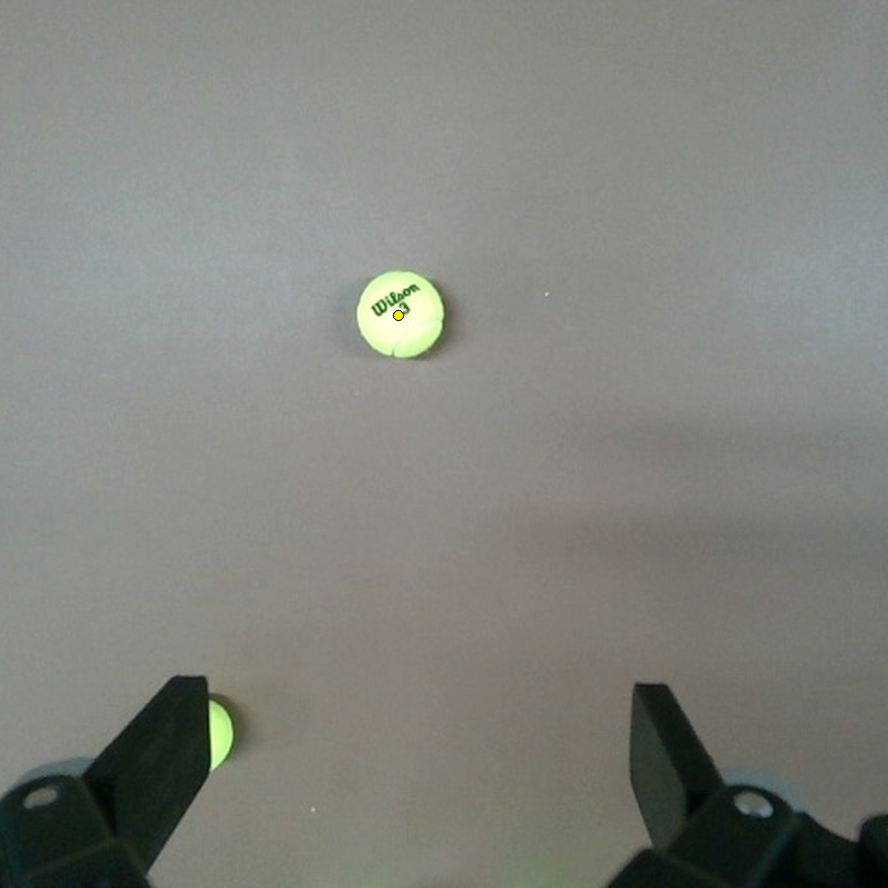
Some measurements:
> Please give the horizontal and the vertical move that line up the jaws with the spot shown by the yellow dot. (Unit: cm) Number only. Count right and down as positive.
(-4.3, -13.3)
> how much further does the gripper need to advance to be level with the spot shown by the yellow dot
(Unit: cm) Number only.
40.3
